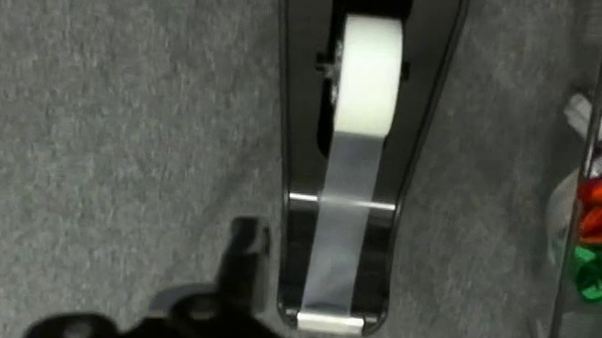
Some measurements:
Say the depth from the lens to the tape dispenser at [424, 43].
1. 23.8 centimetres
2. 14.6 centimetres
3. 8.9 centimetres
1
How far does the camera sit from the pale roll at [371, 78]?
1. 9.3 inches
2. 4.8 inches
1
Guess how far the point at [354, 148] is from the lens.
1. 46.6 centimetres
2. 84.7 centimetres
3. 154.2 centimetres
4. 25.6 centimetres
4
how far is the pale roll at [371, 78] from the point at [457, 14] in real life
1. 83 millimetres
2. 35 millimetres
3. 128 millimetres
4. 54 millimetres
2
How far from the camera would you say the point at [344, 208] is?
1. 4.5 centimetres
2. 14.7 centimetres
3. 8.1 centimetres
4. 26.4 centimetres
4
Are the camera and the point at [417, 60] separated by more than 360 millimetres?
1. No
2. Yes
1
